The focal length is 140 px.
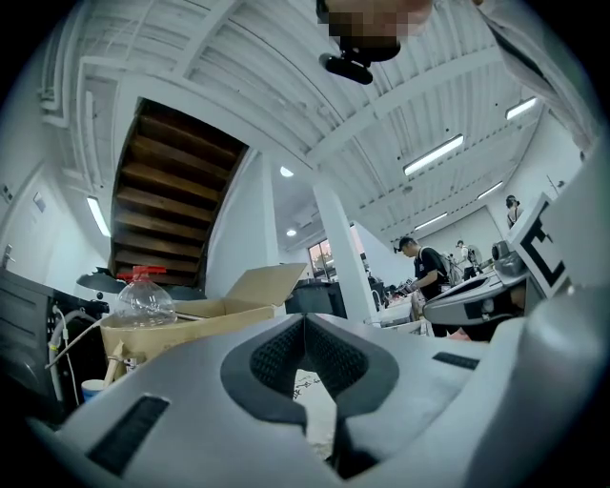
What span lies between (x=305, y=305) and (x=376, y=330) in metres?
1.040

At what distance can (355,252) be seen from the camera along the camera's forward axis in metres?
1.489

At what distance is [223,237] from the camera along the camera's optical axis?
5.503ft

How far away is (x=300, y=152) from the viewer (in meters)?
1.575

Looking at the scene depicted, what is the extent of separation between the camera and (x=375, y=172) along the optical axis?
219.9 centimetres

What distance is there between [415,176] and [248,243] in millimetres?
3315

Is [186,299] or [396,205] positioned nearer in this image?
[186,299]

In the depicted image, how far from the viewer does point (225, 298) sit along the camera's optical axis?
2.688ft

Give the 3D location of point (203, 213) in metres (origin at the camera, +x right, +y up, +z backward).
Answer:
(-1.215, 0.366, -1.525)

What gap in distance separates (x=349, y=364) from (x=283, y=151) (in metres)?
1.745

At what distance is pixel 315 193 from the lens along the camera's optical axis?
1.951 meters

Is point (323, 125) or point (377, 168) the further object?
point (377, 168)

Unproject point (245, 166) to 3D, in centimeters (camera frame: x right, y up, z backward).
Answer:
(-75.8, 101.4, -166.7)

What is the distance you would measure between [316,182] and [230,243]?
1.378m

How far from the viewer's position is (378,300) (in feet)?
6.125

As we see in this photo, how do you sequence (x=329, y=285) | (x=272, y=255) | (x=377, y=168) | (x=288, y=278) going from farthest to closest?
(x=377, y=168) > (x=329, y=285) > (x=272, y=255) > (x=288, y=278)

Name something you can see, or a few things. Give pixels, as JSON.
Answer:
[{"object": "bag", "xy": [311, 394]}]

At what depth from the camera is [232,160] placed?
1.404m
